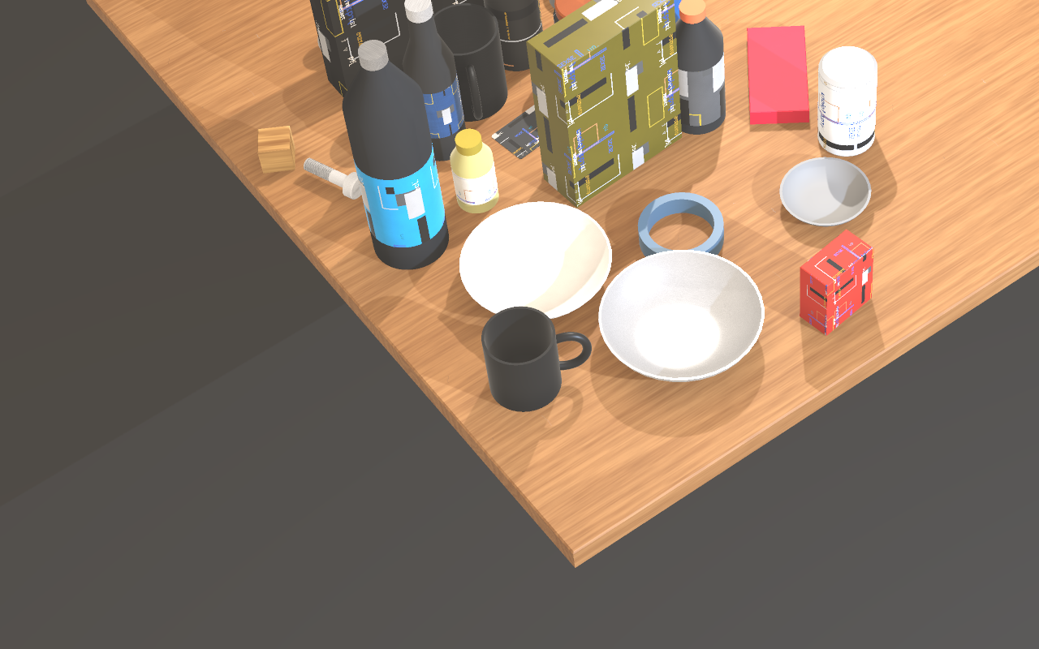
Input: Using depth, how far is the bottle at (x=473, y=173) from the mug at (x=526, y=358)? (Unit: m) Roughly is fine. Format: JSON
Output: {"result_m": 0.2}
Input: How far apart are the spot at pixel (x=337, y=78) and the spot at pixel (x=429, y=258) in real space, point to point? (Unit: m) Roughly is fine. Format: JSON
Output: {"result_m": 0.3}
Input: How far apart, point to point, are the spot at pixel (x=808, y=281) and the spot at pixel (x=697, y=36)? (Unit: m) Roughly is fine. Format: JSON
Output: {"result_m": 0.3}
Input: Tell me the distance from the camera to the can at (x=847, y=101). (Unit: m) Roughly is fine. Format: JSON
Output: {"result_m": 2.6}
Input: What's the depth of the mug at (x=526, y=358) in this frame? (Unit: m) Roughly is fine. Format: JSON
Output: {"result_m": 2.5}
Input: How far is the bottle at (x=473, y=173) from where the picture was taken? (Unit: m) Roughly is fine. Format: JSON
Output: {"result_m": 2.6}
